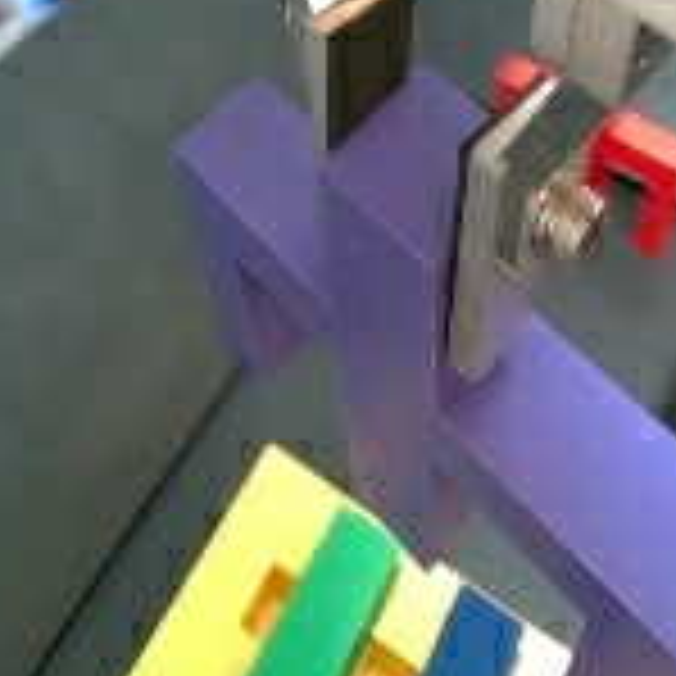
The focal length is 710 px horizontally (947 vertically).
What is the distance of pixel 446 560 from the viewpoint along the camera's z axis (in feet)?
1.46

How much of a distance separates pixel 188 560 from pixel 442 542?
0.28m

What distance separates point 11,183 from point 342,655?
11.07 inches

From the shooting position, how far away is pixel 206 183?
201mm

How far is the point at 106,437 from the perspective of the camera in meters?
0.45

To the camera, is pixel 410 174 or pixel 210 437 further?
pixel 210 437

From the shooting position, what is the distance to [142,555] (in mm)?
453

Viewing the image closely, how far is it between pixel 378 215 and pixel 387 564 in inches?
9.63

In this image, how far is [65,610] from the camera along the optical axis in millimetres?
423

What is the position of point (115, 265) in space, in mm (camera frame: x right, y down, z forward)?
(-141, -34, 464)

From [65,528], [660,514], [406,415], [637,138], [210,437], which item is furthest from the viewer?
[637,138]

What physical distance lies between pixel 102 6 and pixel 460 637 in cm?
36.9

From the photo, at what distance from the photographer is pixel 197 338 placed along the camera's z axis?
1.629 ft

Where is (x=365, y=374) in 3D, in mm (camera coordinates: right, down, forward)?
(7, 7, 178)

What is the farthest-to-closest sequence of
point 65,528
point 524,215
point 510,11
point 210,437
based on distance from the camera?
1. point 510,11
2. point 210,437
3. point 65,528
4. point 524,215

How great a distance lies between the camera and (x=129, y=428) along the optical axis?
460 mm

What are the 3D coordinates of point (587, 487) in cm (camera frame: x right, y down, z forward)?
(5.3, 2.4, 14.7)

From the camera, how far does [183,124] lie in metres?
0.51

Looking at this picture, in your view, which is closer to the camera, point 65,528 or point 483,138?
point 483,138

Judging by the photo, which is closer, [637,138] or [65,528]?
[65,528]

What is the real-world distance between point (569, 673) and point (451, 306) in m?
0.08

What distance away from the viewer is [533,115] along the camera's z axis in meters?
0.12

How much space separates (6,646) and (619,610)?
0.37m
